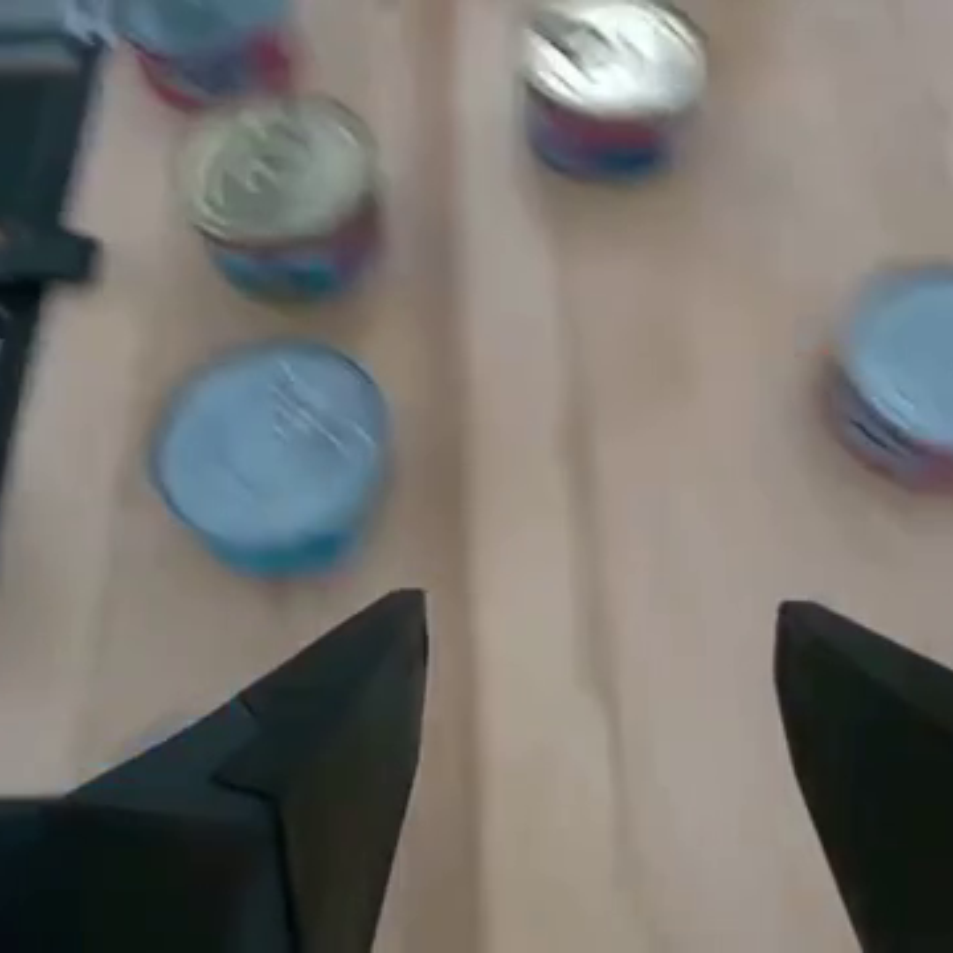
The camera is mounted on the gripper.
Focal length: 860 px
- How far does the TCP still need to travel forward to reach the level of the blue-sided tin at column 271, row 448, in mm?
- About 194 mm, forward only.
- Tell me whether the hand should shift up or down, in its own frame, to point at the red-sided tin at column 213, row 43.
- Shift up.
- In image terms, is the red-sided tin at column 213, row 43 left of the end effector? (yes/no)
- Yes
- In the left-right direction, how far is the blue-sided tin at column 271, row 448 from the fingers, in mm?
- Close to 104 mm to the left.
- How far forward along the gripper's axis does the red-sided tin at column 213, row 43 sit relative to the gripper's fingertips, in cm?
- 34.8 cm.
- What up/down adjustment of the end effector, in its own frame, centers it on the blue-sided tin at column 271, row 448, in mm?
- Move 41 mm down.
